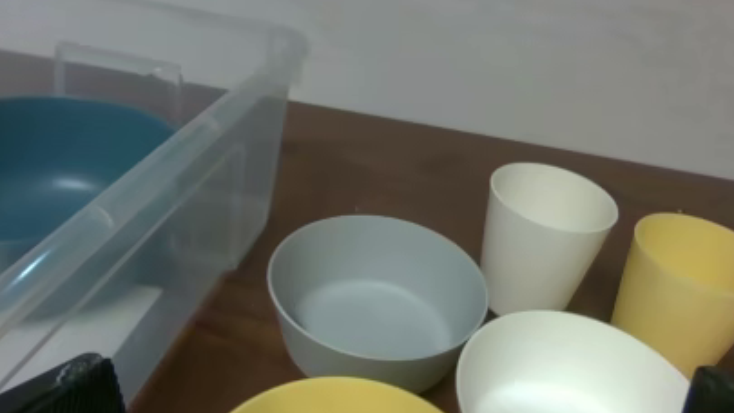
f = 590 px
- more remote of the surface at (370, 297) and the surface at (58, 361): surface at (370, 297)
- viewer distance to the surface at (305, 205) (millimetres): 460
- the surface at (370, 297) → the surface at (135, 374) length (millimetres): 148
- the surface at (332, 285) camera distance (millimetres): 374
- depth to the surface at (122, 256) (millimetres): 217
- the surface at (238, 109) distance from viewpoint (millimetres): 278
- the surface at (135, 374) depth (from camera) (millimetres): 279
